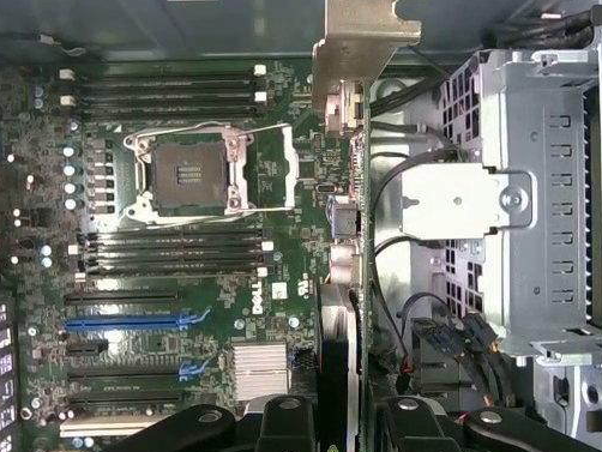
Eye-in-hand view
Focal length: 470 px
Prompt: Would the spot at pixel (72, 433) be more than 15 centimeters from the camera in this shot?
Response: Yes.

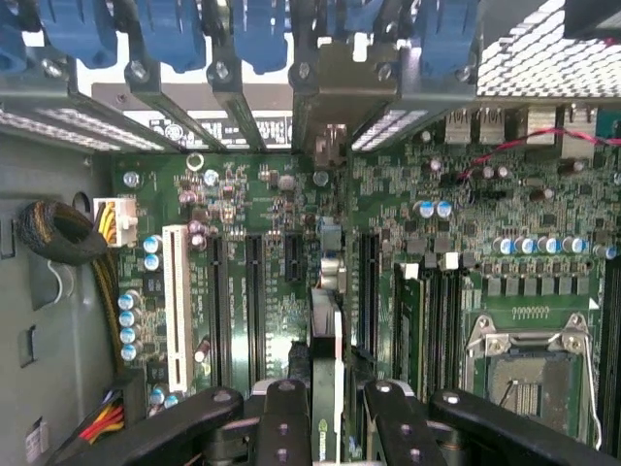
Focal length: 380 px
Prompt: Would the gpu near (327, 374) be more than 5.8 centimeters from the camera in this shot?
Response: Yes.

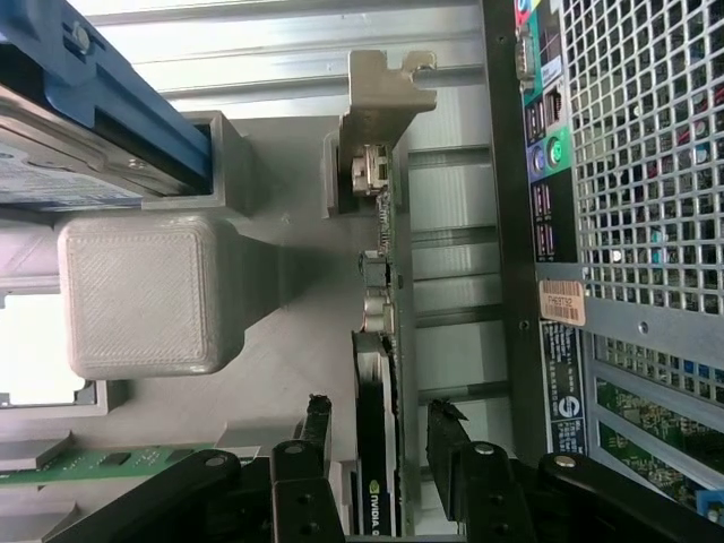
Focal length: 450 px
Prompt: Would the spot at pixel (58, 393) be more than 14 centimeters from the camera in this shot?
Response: Yes.

